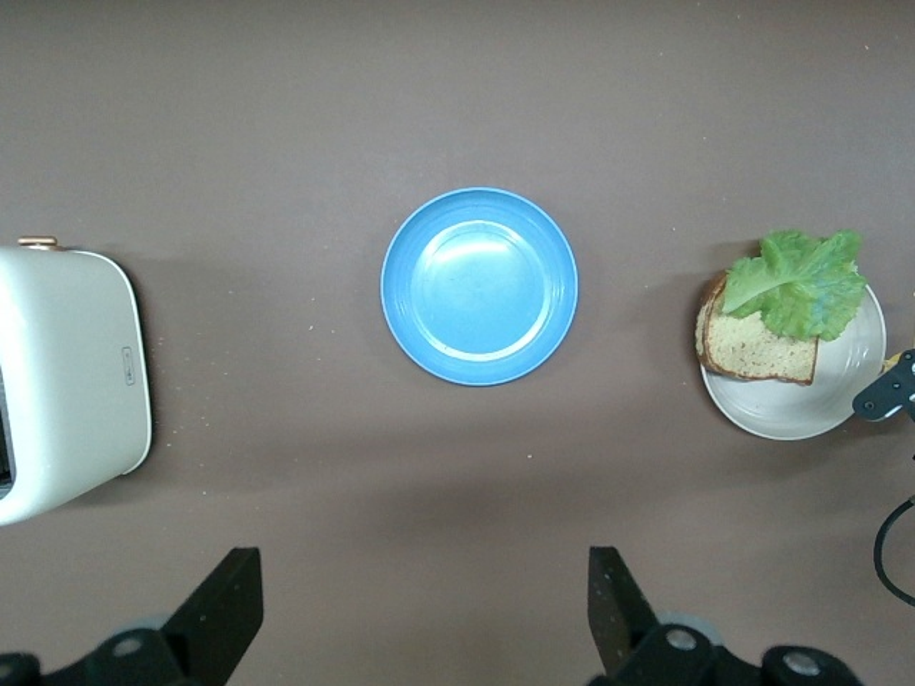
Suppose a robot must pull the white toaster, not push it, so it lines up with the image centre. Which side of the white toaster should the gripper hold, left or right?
right

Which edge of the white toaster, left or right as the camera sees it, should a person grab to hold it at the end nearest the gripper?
right

